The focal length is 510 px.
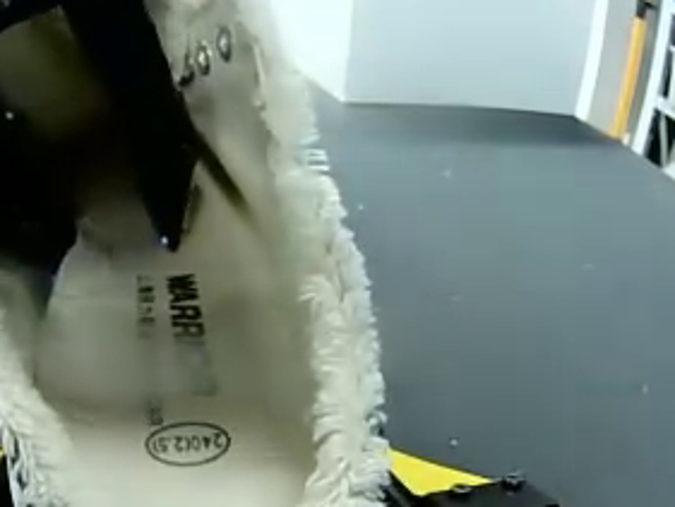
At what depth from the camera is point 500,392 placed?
15.6cm

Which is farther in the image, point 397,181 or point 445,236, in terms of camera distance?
point 397,181

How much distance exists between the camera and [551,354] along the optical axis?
17.6 centimetres

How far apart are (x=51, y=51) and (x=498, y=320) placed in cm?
17.4

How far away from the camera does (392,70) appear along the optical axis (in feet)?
1.28

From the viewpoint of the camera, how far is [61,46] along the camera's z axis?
0.362ft

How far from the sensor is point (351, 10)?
34.9 cm

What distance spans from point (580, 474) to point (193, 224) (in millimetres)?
138

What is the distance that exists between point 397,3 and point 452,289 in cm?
25.8

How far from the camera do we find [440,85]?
41.6 centimetres

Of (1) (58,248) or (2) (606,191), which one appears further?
(2) (606,191)

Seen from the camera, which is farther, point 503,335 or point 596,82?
point 596,82

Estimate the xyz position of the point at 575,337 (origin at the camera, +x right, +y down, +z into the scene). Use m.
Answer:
(0.098, 0.031, 0.187)

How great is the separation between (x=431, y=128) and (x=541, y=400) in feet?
0.82

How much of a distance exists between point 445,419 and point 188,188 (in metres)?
0.10

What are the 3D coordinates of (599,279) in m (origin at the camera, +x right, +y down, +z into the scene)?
(0.131, 0.011, 0.226)

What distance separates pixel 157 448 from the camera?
0.306 ft

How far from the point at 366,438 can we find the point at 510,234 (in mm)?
189

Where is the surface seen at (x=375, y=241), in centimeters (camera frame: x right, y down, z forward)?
(1.7, -0.5, 22.1)

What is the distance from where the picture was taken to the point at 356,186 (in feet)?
0.87

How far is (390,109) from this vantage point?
393 millimetres

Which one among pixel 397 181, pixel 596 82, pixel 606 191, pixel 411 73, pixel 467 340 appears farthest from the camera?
pixel 596 82

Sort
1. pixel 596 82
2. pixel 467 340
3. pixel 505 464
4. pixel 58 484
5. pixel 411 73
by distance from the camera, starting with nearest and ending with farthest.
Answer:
1. pixel 58 484
2. pixel 505 464
3. pixel 467 340
4. pixel 411 73
5. pixel 596 82
